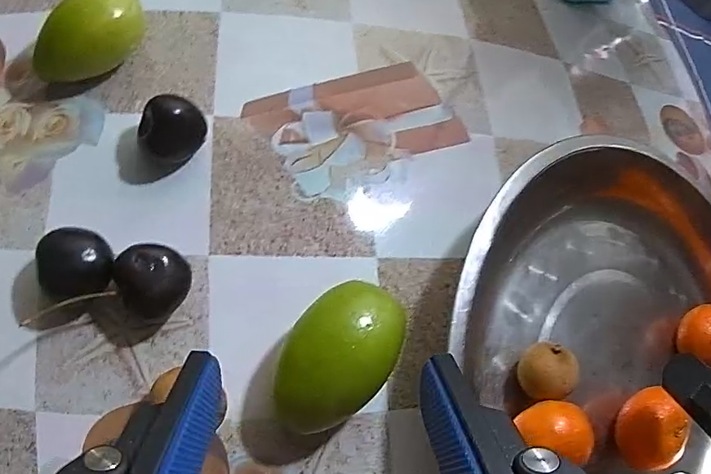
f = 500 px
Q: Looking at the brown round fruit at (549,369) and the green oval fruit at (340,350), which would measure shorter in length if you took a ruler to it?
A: the brown round fruit
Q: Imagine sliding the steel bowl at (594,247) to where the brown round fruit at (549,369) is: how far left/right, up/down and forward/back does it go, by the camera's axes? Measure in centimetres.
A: 5.0 cm left; 4.7 cm down; 5.0 cm back
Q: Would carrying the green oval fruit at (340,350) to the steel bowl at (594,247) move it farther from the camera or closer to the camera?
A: farther
